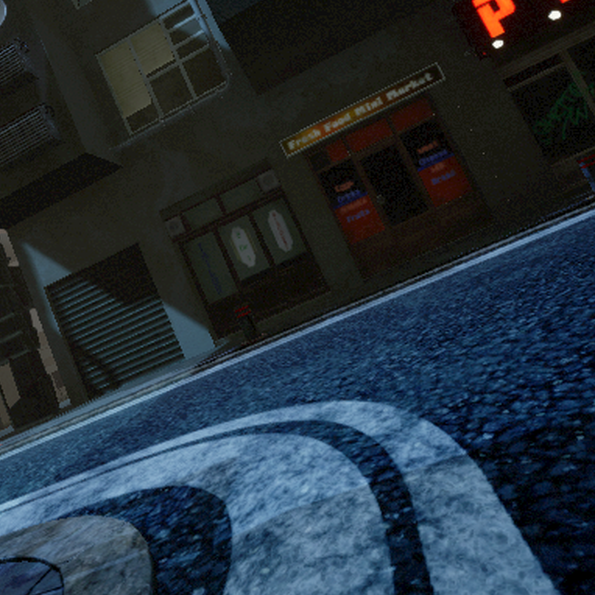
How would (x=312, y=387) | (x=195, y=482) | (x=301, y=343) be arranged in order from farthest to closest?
(x=301, y=343), (x=312, y=387), (x=195, y=482)

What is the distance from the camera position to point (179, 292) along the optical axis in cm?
950

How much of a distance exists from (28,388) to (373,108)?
28.9 ft

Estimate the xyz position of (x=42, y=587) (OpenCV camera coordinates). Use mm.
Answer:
(-899, 1004, 1762)

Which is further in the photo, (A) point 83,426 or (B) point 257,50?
(B) point 257,50

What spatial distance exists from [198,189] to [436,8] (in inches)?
209

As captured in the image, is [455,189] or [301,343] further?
[455,189]

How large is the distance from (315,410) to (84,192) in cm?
865

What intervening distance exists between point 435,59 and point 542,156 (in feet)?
7.89

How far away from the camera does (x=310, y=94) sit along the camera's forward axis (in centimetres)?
895

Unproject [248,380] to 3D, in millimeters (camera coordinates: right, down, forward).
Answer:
(-448, 684, 4345)

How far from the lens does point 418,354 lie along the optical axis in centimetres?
285

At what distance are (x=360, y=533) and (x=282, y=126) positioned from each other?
8.59 metres

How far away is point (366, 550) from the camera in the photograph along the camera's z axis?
1257mm

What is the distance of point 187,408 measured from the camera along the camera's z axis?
422cm

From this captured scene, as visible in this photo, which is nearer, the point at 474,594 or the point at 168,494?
the point at 474,594

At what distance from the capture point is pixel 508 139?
8.74 meters

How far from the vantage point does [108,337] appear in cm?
981

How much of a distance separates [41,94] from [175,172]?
279cm

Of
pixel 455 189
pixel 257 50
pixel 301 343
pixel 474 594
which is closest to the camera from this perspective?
pixel 474 594

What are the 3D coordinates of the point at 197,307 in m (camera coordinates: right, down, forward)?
(-1.97, 0.16, 9.49)

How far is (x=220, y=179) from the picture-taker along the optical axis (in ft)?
30.3

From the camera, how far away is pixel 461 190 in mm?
9050
